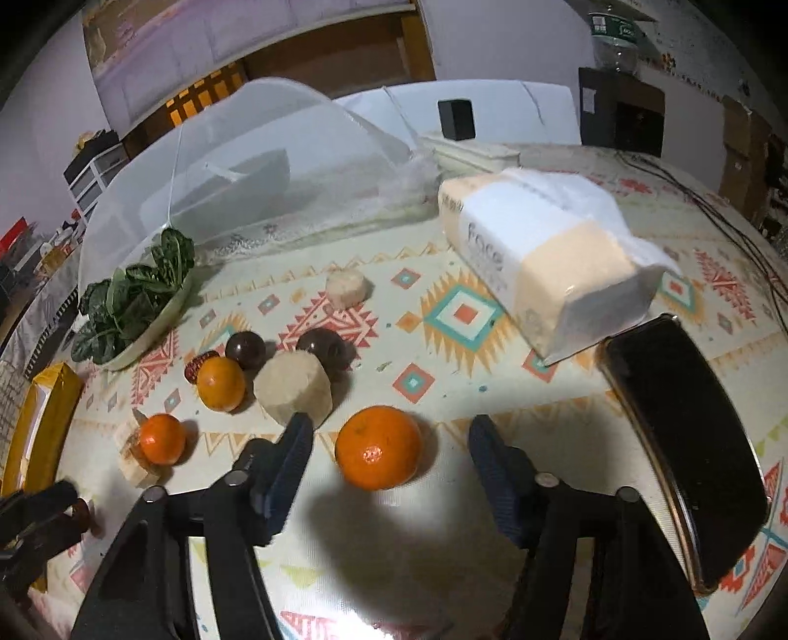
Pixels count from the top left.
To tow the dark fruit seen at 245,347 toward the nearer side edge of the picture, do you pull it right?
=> no
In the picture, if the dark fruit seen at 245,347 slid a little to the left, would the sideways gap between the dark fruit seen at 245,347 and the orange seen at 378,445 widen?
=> yes
